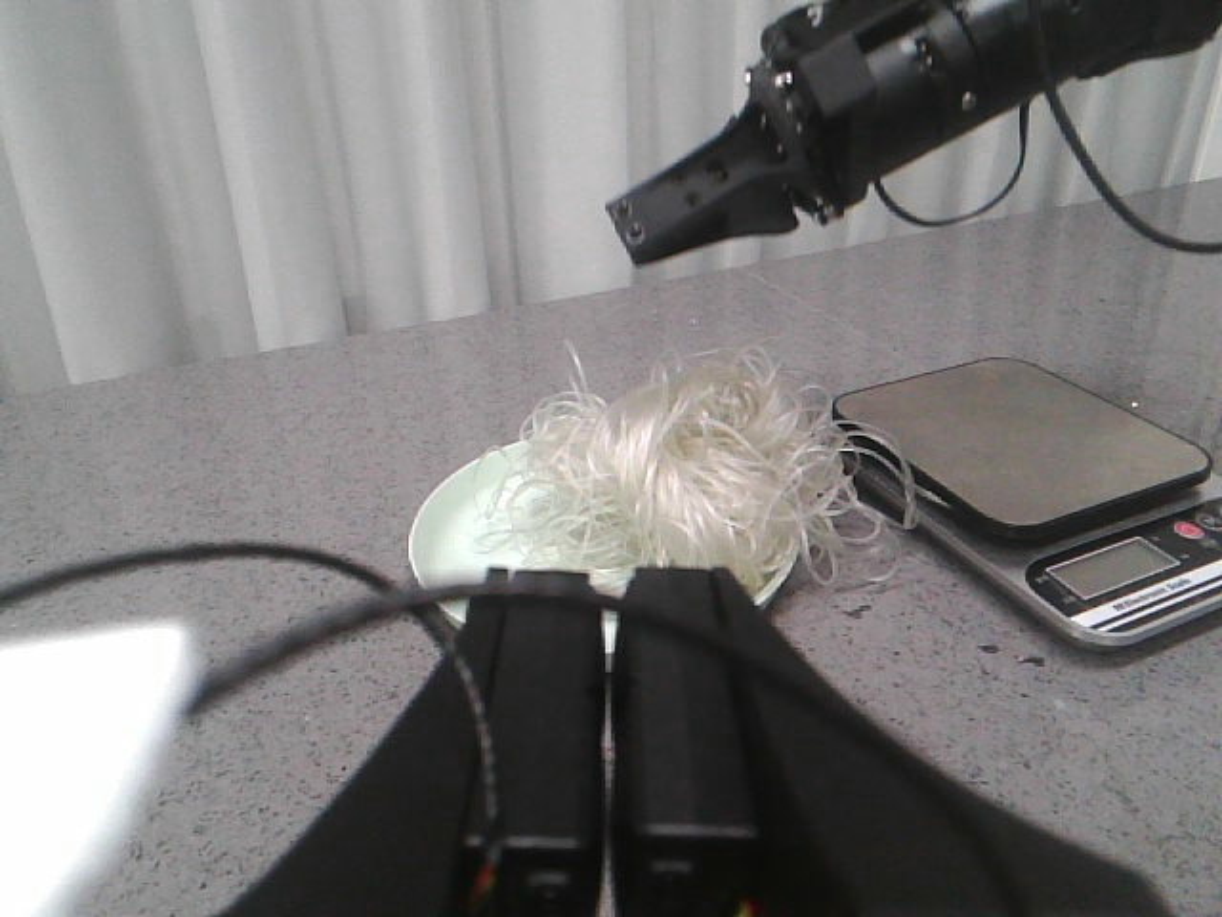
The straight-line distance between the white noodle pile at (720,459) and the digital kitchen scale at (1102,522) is 175 mm.
